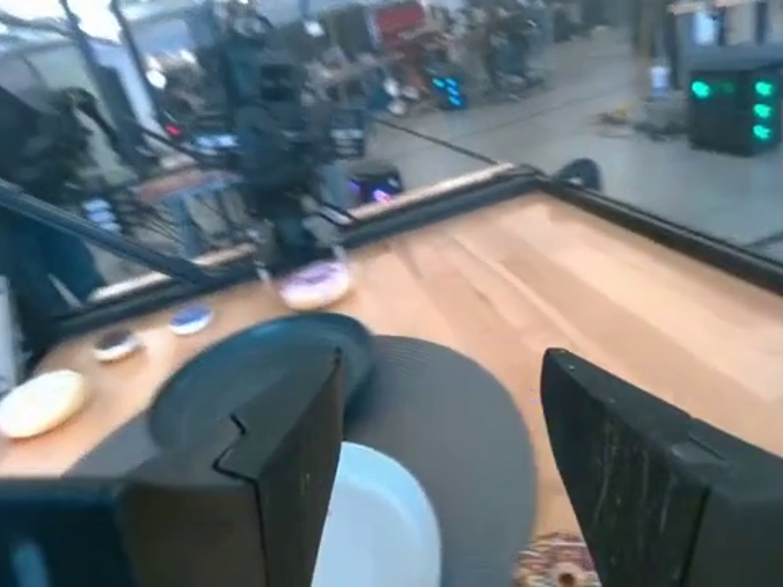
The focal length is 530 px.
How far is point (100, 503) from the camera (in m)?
0.04
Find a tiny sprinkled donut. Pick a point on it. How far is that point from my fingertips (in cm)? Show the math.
Where the fingertips would meet: pixel (450, 384), depth ≈ 10.9 cm
Tiny sprinkled donut: pixel (191, 320), depth ≈ 66.6 cm
Ahead = object depth - fingertip depth = 66.6 - 10.9 = 55.7 cm
Right of the fingertips ≈ -27.0 cm
Down from the fingertips ≈ 1.5 cm
Straight-line distance = √(ahead² + right² + down²) = √(55.7² + (-27.0)² + 1.5²) = 61.9 cm
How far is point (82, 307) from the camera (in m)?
0.77
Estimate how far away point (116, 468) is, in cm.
42.1
